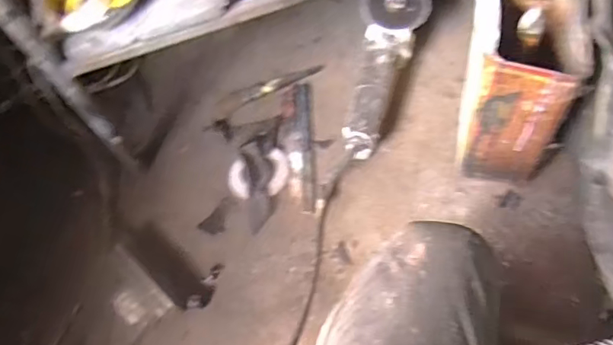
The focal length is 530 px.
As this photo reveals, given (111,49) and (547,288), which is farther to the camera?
(547,288)

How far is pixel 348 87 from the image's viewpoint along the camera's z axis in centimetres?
85.7

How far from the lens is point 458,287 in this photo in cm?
44.7

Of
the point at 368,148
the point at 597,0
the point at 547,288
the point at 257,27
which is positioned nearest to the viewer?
the point at 597,0

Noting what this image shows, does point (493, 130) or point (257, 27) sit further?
point (257, 27)

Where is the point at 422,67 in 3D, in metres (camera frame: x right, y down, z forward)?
(0.198, -0.179, 0.890)

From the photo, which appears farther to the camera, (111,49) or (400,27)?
(400,27)

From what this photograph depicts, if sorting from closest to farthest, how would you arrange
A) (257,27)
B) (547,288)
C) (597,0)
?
(597,0)
(547,288)
(257,27)

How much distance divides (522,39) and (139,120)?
605 mm

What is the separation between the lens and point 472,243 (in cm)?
48.1

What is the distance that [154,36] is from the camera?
649 mm

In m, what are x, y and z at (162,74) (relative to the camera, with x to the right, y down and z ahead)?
(-0.248, -0.170, 0.939)

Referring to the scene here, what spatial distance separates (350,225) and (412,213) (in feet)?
0.30

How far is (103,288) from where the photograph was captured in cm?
74.6

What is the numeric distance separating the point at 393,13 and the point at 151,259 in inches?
20.32

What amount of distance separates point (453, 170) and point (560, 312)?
0.24 meters

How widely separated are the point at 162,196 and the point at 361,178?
0.30m

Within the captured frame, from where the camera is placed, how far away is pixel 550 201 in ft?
2.40

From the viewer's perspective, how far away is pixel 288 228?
29.86 inches

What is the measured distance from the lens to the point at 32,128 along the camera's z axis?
0.96 metres

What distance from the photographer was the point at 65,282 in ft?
2.49

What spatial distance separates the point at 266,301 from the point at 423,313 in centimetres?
32.7

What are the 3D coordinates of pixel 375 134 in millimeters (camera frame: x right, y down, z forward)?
(104, -57, 781)
